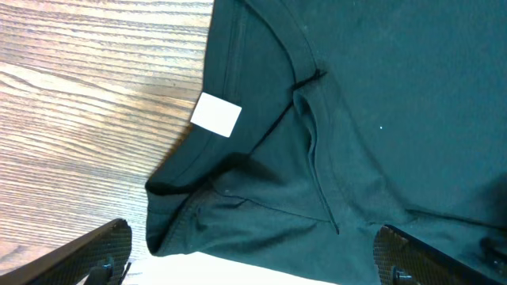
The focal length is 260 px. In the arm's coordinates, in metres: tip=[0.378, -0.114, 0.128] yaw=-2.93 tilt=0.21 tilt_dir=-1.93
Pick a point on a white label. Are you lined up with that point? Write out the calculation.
White label: pixel (215, 115)
Where the gripper would land: (236, 138)
Gap right in the picture: about -0.017 m
Gap up in the picture: about 0.021 m
Picture right, in the arm's axes = (cos(yaw), sin(yaw)) = (cos(-2.93), sin(-2.93)) = (-0.978, -0.210)
Picture up, in the arm's axes = (-sin(yaw), cos(yaw)) = (0.210, -0.978)
Move = gap right * picture right + gap up * picture up = -0.017 * (-0.978, -0.210) + 0.021 * (0.210, -0.978) = (0.021, -0.017) m
New position = tip + move = (0.378, -0.114) + (0.021, -0.017) = (0.399, -0.131) m
Distance to move = sqrt(0.021^2 + (-0.017)^2) = 0.027 m
Lined up (within 0.02 m)? 0.027 >= 0.02, so no
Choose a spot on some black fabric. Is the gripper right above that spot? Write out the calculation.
Black fabric: pixel (363, 149)
Where the gripper would land: (236, 138)
Gap right in the picture: about 0.117 m
Gap up in the picture: about -0.012 m
Picture right, in the arm's axes = (cos(yaw), sin(yaw)) = (cos(-2.93), sin(-2.93)) = (-0.978, -0.210)
Picture up, in the arm's axes = (-sin(yaw), cos(yaw)) = (0.210, -0.978)
Move = gap right * picture right + gap up * picture up = 0.117 * (-0.978, -0.210) + (-0.012) * (0.210, -0.978) = (-0.117, -0.013) m
New position = tip + move = (0.378, -0.114) + (-0.117, -0.013) = (0.261, -0.127) m
Distance to move = sqrt((-0.117)^2 + (-0.013)^2) = 0.118 m
Lined up (within 0.02 m)? 0.118 >= 0.02, so no
